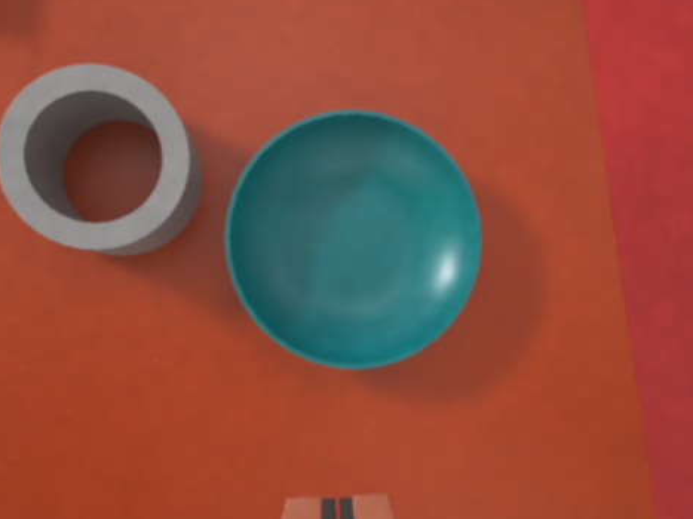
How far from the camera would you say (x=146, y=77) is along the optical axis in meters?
0.325

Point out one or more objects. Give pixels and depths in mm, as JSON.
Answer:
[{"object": "bowl", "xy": [352, 239], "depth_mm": 334}]

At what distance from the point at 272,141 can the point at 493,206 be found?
0.167 m

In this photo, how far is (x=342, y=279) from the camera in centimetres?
33.2

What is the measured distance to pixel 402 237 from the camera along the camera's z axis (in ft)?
1.115

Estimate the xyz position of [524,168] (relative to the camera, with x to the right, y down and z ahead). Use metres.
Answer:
(0.131, -0.066, 0.361)

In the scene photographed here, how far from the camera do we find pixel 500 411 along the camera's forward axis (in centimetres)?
34.7

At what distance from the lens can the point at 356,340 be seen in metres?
0.317

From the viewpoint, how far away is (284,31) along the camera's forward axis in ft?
1.118

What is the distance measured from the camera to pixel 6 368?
0.981ft

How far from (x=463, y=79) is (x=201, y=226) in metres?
0.216

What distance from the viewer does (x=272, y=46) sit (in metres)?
0.339

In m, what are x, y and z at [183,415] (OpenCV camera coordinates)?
(-0.112, 0.107, 0.313)

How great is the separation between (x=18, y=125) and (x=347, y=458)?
292mm
